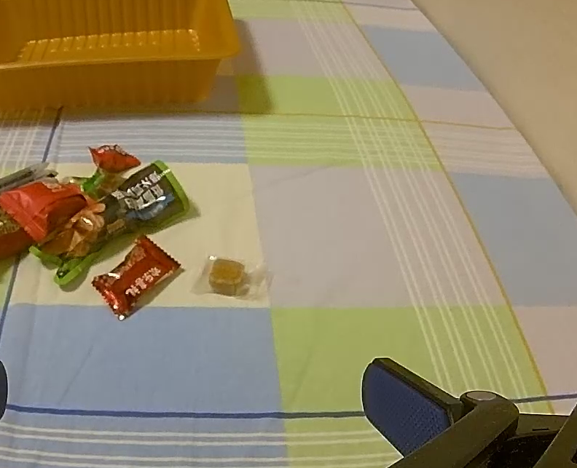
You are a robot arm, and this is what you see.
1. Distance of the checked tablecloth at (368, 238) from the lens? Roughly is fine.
Roughly 40 centimetres.
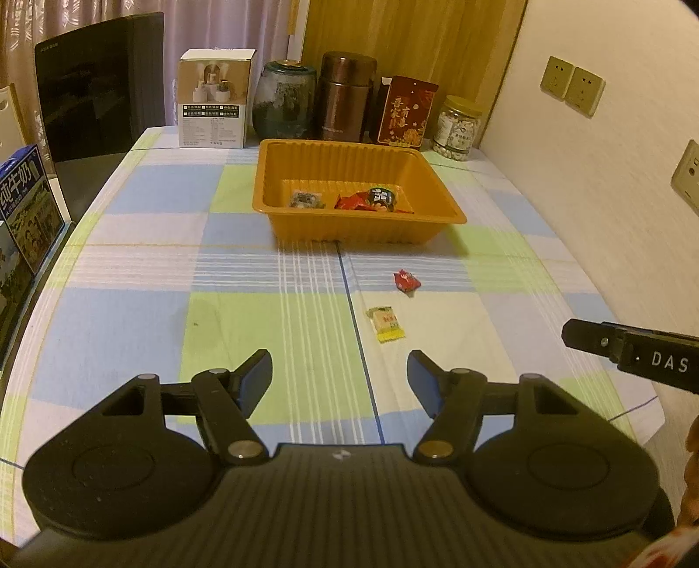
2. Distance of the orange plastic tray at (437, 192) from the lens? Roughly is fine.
Roughly 46 centimetres.
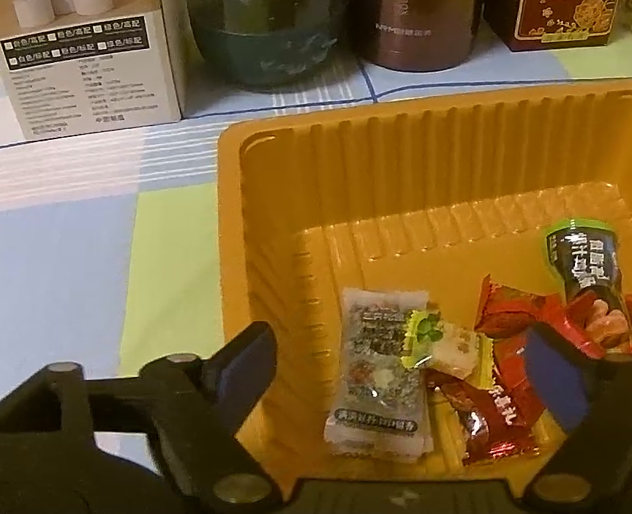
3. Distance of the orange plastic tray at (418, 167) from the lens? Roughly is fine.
Roughly 31 centimetres.
